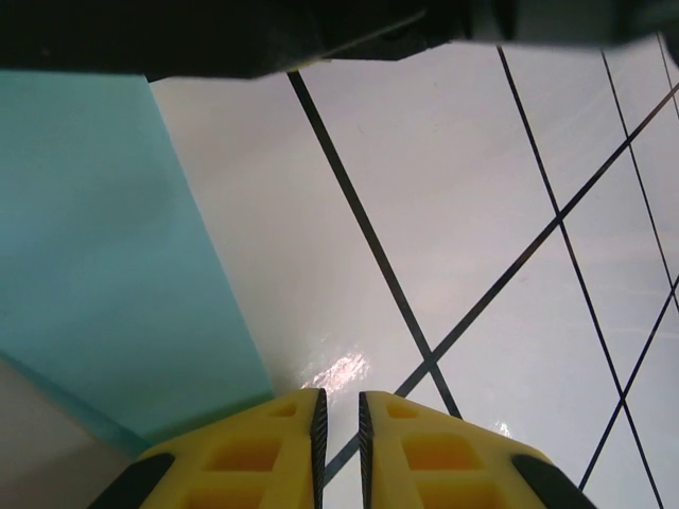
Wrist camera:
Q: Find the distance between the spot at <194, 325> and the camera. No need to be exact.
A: 9 centimeters
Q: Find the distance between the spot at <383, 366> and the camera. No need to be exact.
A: 12 centimeters
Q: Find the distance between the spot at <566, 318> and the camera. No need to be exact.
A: 18 centimeters
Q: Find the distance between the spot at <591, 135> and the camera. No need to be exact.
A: 21 centimeters
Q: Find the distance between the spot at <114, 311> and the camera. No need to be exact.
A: 8 centimeters
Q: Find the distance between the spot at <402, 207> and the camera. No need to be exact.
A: 13 centimeters
